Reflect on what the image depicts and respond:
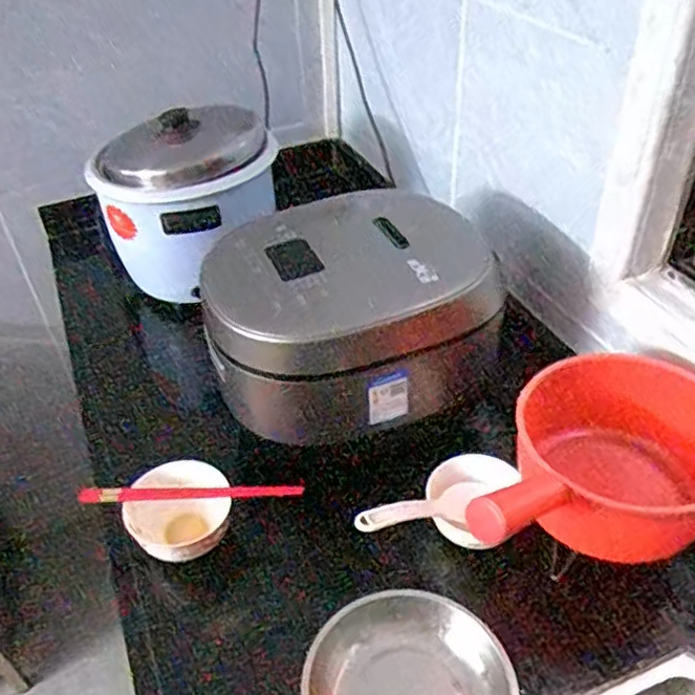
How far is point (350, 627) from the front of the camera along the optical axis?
64.2cm

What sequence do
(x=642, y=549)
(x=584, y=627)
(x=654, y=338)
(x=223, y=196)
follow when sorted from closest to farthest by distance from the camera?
(x=642, y=549) → (x=584, y=627) → (x=654, y=338) → (x=223, y=196)

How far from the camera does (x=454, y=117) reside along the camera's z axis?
1.01m

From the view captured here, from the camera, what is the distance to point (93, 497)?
2.337 feet

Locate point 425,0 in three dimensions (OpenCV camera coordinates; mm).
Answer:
(107, -486, 1005)

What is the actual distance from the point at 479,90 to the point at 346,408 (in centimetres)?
50.6

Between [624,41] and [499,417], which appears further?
[499,417]

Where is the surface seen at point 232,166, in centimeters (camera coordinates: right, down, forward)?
(-16.2, -25.1, 96.5)

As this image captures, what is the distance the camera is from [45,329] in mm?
1440

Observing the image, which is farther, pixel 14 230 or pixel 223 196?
pixel 14 230

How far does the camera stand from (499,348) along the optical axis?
743 millimetres

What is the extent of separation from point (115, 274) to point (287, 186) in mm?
431

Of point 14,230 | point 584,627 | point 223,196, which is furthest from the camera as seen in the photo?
point 14,230

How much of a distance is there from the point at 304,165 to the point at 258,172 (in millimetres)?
415

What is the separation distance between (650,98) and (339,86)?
734 millimetres

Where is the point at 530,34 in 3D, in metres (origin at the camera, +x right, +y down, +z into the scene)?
(0.207, -0.356, 0.819)

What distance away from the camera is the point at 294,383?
0.68 m

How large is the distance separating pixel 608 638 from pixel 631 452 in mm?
189

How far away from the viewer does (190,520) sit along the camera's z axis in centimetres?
72.8

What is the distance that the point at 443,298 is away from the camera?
0.68 metres

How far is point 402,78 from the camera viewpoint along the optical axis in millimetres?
1089

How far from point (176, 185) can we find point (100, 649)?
1.08 metres

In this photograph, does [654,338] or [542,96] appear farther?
[542,96]
